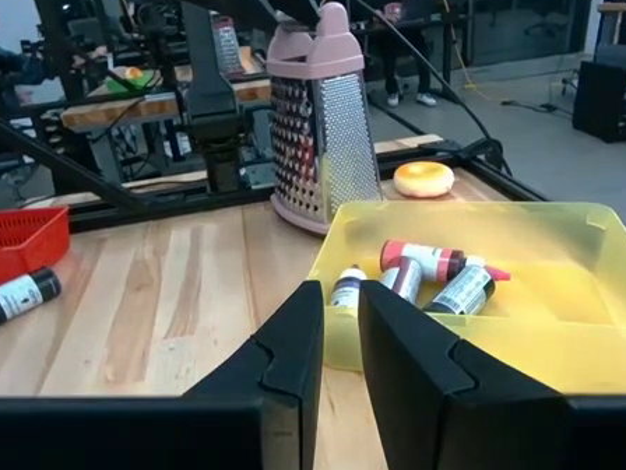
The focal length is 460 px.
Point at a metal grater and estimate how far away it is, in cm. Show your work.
Position in the image: (317, 119)
Edge pixels: (271, 122), (366, 115)
Size in pixels = √((366 − 271)² + (122 − 115)²) = 95 px
Actual size ≈ 11.2 cm
Depth = focal length × actual size / size in pixels = 460 × 11.2 / 95 = 54.2 cm
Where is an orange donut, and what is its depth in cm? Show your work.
Position in the image: (425, 179)
Edge pixels: (393, 179), (454, 179)
Size in pixels = 454 − 393 = 61 px
Actual size ≈ 8.3 cm
Depth = focal length × actual size / size in pixels = 460 × 8.3 / 61 = 62.6 cm
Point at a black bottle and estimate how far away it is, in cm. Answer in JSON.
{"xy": [2, 304], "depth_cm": 46.1}
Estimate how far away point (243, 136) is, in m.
0.651
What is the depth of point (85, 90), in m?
1.772
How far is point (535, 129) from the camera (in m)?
3.432
